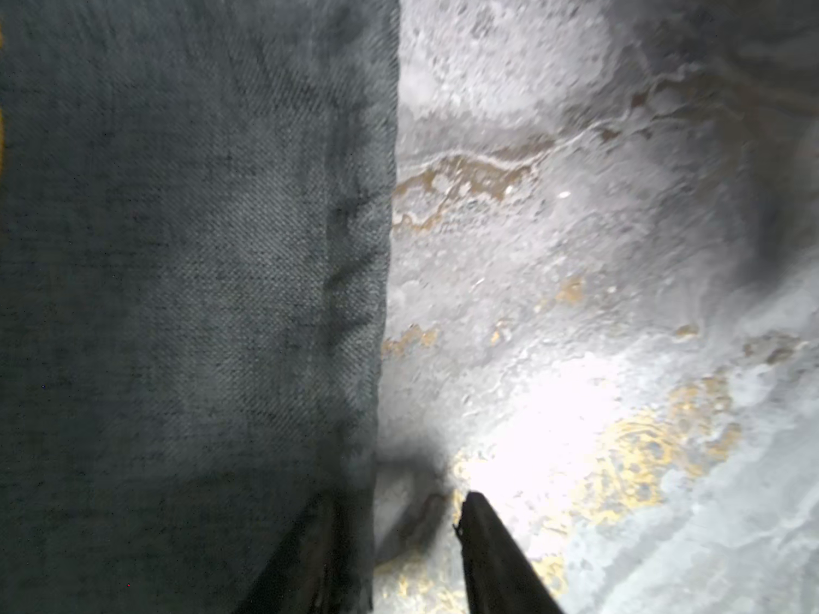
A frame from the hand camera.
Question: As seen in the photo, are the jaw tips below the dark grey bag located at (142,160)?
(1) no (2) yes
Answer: (2) yes

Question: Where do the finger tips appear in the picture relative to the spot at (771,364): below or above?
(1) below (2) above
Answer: (1) below

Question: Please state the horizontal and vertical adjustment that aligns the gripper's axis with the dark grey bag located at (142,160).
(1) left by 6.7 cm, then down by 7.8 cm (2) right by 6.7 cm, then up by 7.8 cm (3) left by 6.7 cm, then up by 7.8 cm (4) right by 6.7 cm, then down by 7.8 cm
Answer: (3) left by 6.7 cm, then up by 7.8 cm

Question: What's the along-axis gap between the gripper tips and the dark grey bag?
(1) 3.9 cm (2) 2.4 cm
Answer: (1) 3.9 cm

